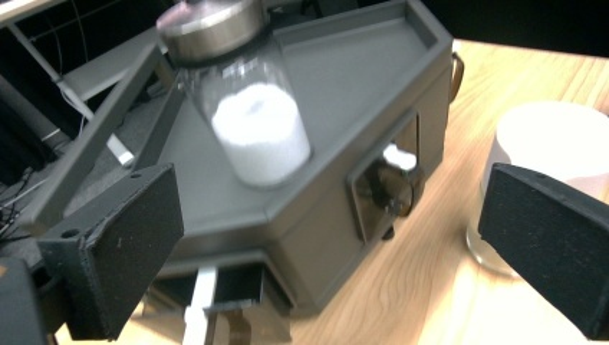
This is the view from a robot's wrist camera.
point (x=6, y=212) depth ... 148 cm.
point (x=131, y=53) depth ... 173 cm.
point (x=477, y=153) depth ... 32 cm.
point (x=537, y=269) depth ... 7 cm.
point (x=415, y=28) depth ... 29 cm.
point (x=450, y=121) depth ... 36 cm.
